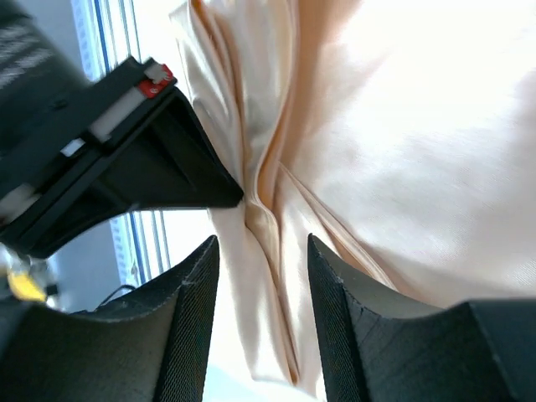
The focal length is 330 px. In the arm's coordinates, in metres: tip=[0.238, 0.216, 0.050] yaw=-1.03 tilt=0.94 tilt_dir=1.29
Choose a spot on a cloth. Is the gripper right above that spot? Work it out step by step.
Cloth: at (371, 123)
Going straight down, the gripper lands at: (317, 225)
Gap right in the image ≈ 0.028 m
Gap up in the image ≈ 0.056 m
Image right, in the arm's axes = (cos(yaw), sin(yaw)) = (cos(-1.03), sin(-1.03)) = (0.515, -0.857)
Image up, in the arm's axes = (-sin(yaw), cos(yaw)) = (0.857, 0.515)
Move = gap right · image right + gap up · image up = 0.028 · (0.515, -0.857) + 0.056 · (0.857, 0.515) = (0.062, 0.005) m
Goal = tip + move = (0.238, 0.216) + (0.062, 0.005) = (0.300, 0.221) m
Distance to move = √(0.062² + 0.005²) = 0.062 m
Lined up (within 0.02 m)? 0.062 ≥ 0.02, so no
